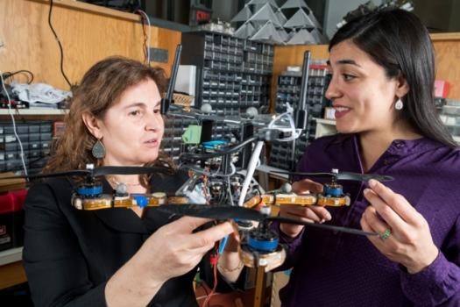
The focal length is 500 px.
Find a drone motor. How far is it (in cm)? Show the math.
Location: (262, 249)
Edge pixels: (246, 238), (281, 263)
Apparent span = √((281 − 246)² + (263 − 238)²) = 43 px
Actual span ≈ 4.9 cm
Distance from the camera = focal length × actual span ÷ apparent span = 500 × 4.9 ÷ 43 = 57.0 cm
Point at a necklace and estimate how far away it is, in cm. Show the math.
Location: (118, 182)
Edge pixels: (107, 179), (139, 185)
Apparent span = √((139 − 107)² + (185 − 179)²) = 33 px
Actual span ≈ 6.0 cm
Distance from the camera = focal length × actual span ÷ apparent span = 500 × 6.0 ÷ 33 = 90.9 cm
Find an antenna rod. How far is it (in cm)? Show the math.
Location: (171, 82)
Edge pixels: (163, 114), (180, 45)
Apparent span = √((180 − 163)² + (114 − 45)²) = 71 px
Actual span ≈ 10.4 cm
Distance from the camera = focal length × actual span ÷ apparent span = 500 × 10.4 ÷ 71 = 73.2 cm
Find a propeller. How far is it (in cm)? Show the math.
Location: (246, 216)
Edge pixels: (155, 207), (378, 233)
Apparent span = √((378 − 155)² + (233 − 207)²) = 225 px
Actual span ≈ 25.5 cm
Distance from the camera = focal length × actual span ÷ apparent span = 500 × 25.5 ÷ 225 = 56.7 cm
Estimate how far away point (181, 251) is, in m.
0.622
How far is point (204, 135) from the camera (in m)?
0.729
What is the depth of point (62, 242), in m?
0.800
